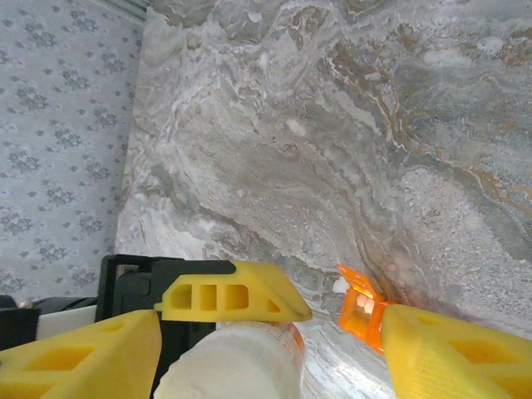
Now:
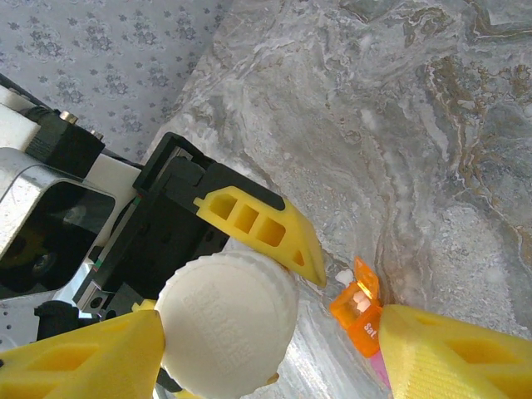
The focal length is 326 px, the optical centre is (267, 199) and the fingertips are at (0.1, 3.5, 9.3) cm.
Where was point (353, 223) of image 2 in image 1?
[326, 230]
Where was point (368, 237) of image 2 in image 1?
[345, 237]
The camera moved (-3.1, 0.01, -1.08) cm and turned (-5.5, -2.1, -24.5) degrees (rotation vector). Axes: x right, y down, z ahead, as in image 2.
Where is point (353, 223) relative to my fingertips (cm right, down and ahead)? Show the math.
Same point in image 1: (326, 230)
Lens distortion: small
Corrected for the turn = (326, 230) rotated by (5.5, 2.1, 24.5) degrees = (326, 224)
Parallax in x = 326 - 353 = -27 px
Pixels from centre = 326 - 267 = 59 px
Depth = (focal length × move right - pixels from centre × move ahead) / parallax = (326 × (-3.1) - 59 × (-1.08)) / (-27) = (-1010.6 - (-63.72)) / (-27) = -946.88 / (-27) = 35.1 cm
Right of the camera = (x - centre x) × depth / focal length = (353 - 267) × 35.1 / 326 = 9.3 cm
Down from the camera = (y - centre y) × depth / focal length = (223 - 199) × 35.1 / 326 = 2.6 cm
Offset = (right, down, depth) - fingertips = (9.3, 2.6, 35.1) - (0.1, 3.5, 9.3) = (9.2, -0.9, 25.8) cm
Between the fingers? no
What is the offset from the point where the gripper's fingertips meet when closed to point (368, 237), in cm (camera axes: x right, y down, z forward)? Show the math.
Same point in image 1: (345, 237)
Lens distortion: small
Corrected for the turn = (345, 237) rotated by (5.5, 2.1, 24.5) degrees = (340, 238)
Parallax in x = 340 - 368 = -28 px
Pixels from centre = 340 - 267 = 73 px
Depth = (focal length × move right - pixels from centre × move ahead) / parallax = (326 × (-3.1) - 73 × (-1.08)) / (-28) = (-1010.6 - (-78.84)) / (-28) = -931.76 / (-28) = 33.3 cm
Right of the camera = (x - centre x) × depth / focal length = (368 - 267) × 33.3 / 326 = 10.3 cm
Down from the camera = (y - centre y) × depth / focal length = (237 - 199) × 33.3 / 326 = 3.9 cm
Offset = (right, down, depth) - fingertips = (10.3, 3.9, 33.3) - (0.1, 3.5, 9.3) = (10.2, 0.4, 24.0) cm
Between the fingers? no
